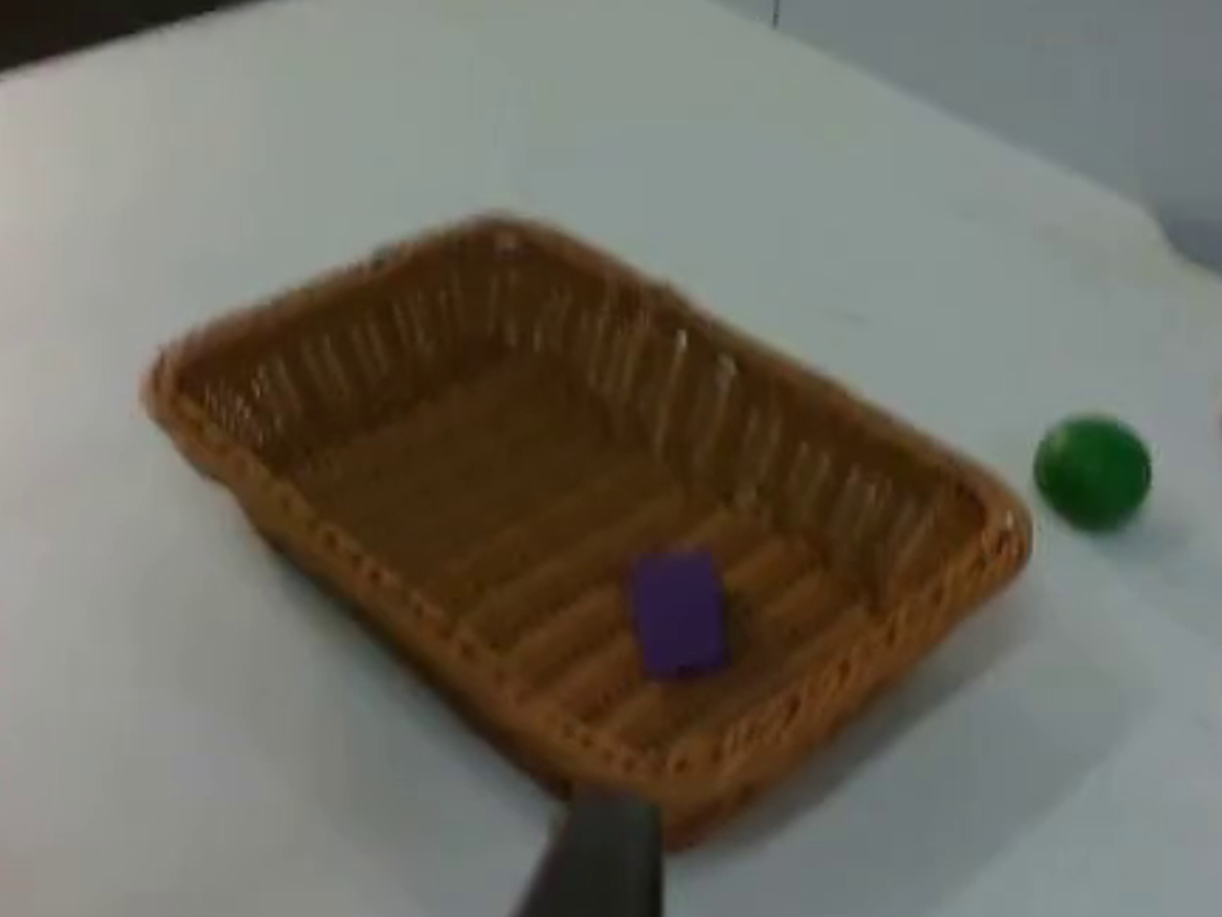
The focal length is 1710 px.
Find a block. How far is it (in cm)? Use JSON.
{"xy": [678, 610], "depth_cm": 59.3}
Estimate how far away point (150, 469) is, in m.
0.688
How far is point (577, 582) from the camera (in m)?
0.635
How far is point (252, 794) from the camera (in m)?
0.559
